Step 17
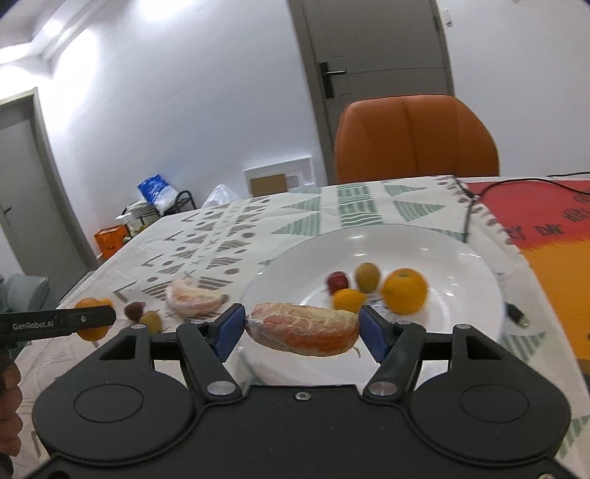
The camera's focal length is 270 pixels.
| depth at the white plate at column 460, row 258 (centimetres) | 21.2 |
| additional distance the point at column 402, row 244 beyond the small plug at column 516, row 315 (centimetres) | 8.9 |
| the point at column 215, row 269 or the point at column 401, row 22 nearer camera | point at column 215, row 269 |
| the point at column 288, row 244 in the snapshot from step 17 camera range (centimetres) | 35.9 |
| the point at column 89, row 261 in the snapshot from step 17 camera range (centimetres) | 217.5 |
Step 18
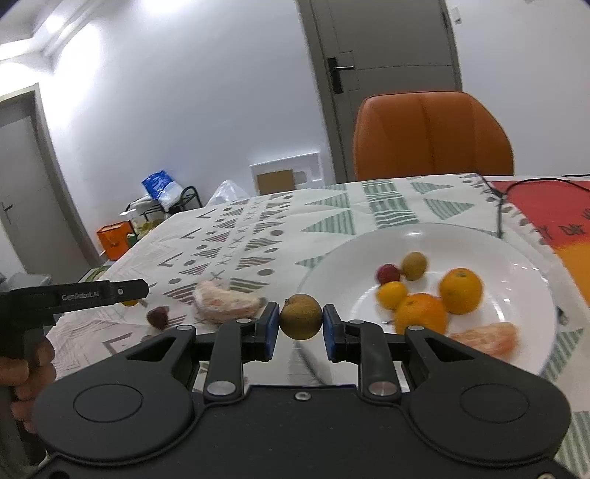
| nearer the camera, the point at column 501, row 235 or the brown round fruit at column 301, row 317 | brown round fruit at column 301, row 317 |
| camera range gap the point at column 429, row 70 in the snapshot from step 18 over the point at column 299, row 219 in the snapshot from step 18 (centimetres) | 85.3 |
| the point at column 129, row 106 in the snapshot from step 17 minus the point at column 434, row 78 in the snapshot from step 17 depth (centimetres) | 31.1 |
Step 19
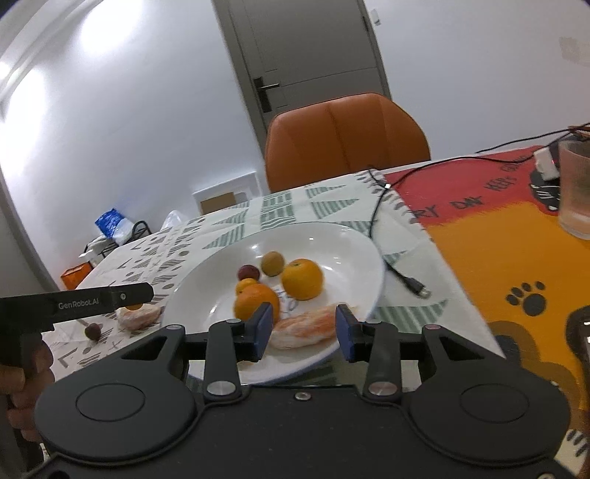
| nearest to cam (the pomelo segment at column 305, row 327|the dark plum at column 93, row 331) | pomelo segment |
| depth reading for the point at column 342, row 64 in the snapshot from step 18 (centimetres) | 134.5 |
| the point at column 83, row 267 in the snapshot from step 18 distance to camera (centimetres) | 211.6 |
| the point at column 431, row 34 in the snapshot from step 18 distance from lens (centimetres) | 114.1 |
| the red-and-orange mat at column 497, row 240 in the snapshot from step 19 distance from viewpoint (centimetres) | 25.1 |
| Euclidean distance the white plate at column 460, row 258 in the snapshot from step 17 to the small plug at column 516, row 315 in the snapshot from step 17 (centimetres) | 7.4 |
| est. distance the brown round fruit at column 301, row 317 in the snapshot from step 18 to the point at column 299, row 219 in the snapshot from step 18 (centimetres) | 30.1 |
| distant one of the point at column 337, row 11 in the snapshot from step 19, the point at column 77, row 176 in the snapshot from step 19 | point at column 77, row 176 in the snapshot from step 19 |
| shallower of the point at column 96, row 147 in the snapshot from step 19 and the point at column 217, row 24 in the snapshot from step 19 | point at column 217, row 24 in the snapshot from step 19 |
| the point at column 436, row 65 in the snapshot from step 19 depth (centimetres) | 88.8 |
